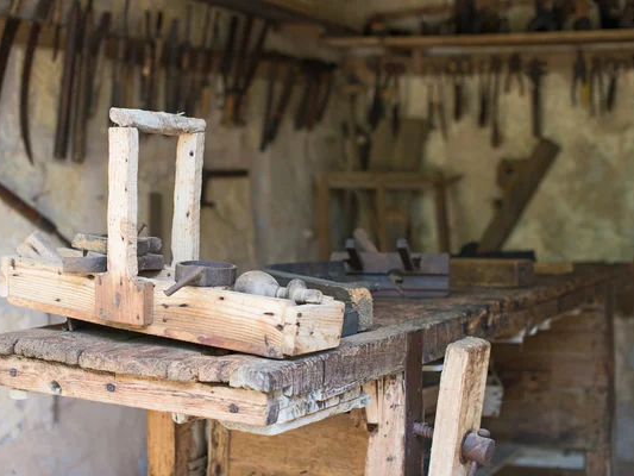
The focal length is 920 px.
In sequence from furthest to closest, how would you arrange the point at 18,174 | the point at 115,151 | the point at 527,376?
the point at 527,376 > the point at 18,174 > the point at 115,151

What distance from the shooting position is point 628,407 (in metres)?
5.84

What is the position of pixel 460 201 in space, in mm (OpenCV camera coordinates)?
(983, -248, 6311)

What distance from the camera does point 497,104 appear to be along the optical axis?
6.17m

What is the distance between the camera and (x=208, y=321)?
211 centimetres

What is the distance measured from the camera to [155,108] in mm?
4544

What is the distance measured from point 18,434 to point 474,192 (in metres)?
3.58

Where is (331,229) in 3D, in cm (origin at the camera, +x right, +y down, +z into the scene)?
(9, -6, 611)

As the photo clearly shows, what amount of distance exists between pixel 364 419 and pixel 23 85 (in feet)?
7.06

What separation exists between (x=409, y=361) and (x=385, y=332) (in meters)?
0.13

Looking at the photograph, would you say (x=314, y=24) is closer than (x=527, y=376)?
No

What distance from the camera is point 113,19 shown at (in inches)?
171

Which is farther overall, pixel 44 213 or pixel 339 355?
pixel 44 213

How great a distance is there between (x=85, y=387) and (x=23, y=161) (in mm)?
1894

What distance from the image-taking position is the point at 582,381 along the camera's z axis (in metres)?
4.51

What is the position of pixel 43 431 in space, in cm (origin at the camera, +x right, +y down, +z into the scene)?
(-115, 81, 386)

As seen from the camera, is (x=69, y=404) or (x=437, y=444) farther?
(x=69, y=404)

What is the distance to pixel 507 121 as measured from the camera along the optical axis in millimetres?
6154

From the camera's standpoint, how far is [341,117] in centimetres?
641

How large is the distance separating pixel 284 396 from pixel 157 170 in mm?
2771

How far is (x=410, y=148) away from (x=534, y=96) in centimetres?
86

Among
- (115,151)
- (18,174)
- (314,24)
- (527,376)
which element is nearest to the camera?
(115,151)

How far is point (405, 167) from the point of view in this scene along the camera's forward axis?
20.2 ft
